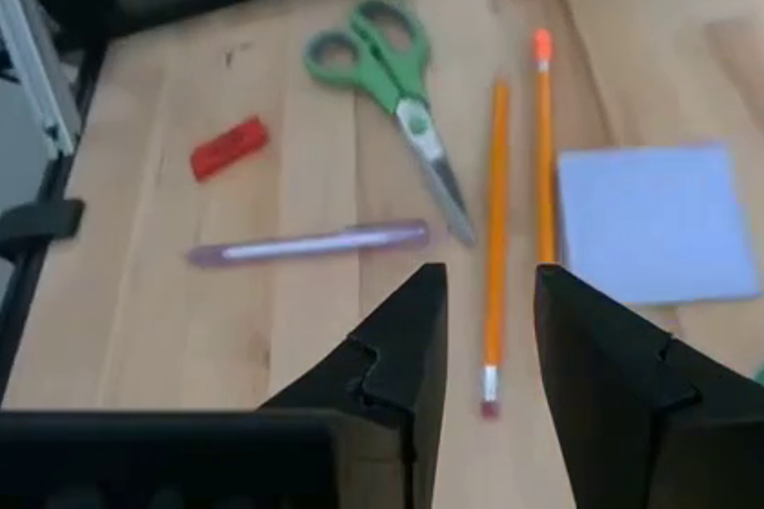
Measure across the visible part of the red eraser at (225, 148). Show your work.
Real span: about 4.8 cm
Endpoints: (193, 167), (263, 127)
Span in the image = sqrt((263 - 193)^2 + (167 - 127)^2) = 81 px
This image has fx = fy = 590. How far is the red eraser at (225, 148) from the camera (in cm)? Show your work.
Depth = focal length * real span / span in the image = 590 * 4.8 / 81 = 35.0 cm
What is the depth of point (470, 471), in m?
0.23
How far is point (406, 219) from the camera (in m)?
0.31
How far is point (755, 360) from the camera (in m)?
0.23
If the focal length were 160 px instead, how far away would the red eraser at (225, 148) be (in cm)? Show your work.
Depth = focal length * real span / span in the image = 160 * 4.8 / 81 = 9.5 cm
